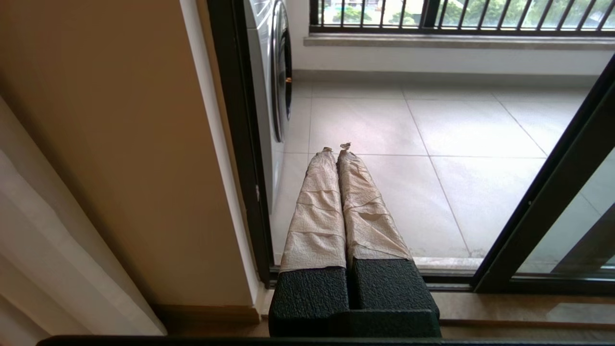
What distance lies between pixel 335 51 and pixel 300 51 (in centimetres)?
24.7

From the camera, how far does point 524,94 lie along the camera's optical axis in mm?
2156

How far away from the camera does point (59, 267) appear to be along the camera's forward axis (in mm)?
566

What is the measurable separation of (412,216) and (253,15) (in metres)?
0.958

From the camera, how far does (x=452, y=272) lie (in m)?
1.046

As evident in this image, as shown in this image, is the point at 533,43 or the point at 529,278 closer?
the point at 529,278

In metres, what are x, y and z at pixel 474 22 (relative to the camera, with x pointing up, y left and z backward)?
(1.080, -1.173, -2.176)

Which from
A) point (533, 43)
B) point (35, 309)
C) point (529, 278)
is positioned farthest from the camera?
point (533, 43)

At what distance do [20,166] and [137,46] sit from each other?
269 mm

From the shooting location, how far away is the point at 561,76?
2235 millimetres

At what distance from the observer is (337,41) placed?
7.054ft

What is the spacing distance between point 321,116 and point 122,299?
1.491 metres

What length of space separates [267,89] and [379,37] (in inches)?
61.09

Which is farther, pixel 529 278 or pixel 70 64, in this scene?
pixel 529 278

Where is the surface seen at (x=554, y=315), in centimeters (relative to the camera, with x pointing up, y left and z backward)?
(-41.4, -73.9, -92.5)

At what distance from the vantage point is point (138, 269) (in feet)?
2.634

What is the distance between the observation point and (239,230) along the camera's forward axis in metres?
0.715

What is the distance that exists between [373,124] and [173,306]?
141.6 centimetres

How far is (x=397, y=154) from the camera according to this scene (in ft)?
5.368

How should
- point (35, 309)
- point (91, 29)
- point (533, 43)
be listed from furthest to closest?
point (533, 43), point (35, 309), point (91, 29)

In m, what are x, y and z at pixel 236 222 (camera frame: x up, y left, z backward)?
(-0.098, 0.152, -0.680)

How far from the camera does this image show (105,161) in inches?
21.94
